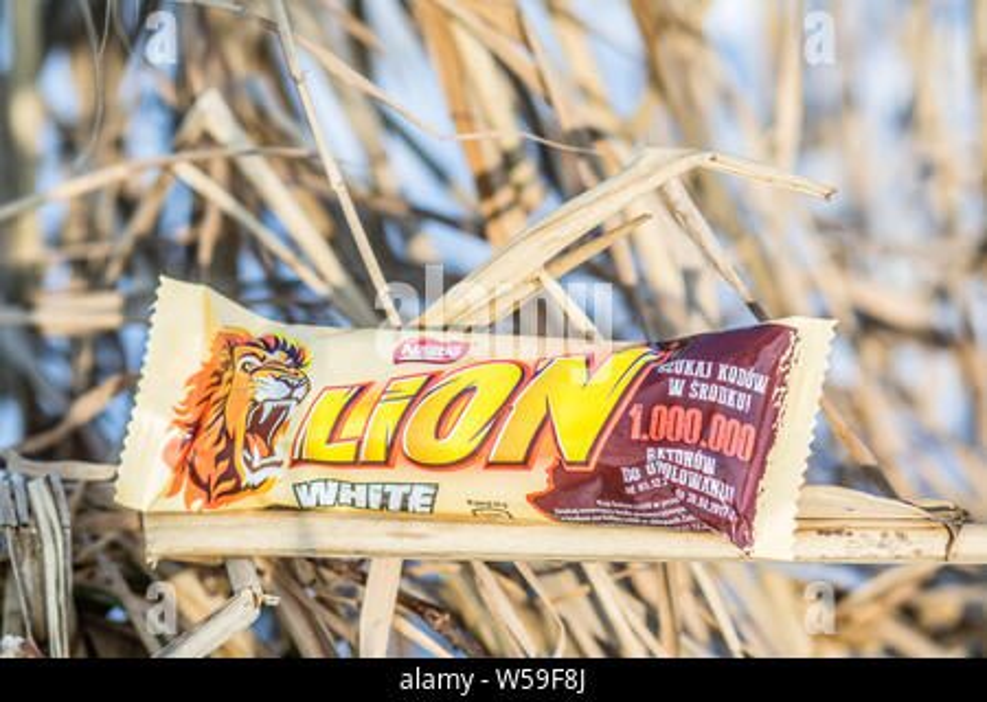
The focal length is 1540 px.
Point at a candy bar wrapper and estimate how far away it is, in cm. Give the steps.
Location: (472, 424)
Edge pixels: (137, 411), (808, 437)
Size in pixels = sqrt((808 - 137)^2 + (437 - 411)^2) = 672 px
Real size: about 15.3 cm
Depth = focal length * real size / size in pixels = 1540 * 15.3 / 672 = 35.1 cm
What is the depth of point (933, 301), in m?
0.402
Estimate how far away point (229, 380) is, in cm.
36.6
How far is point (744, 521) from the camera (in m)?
0.331
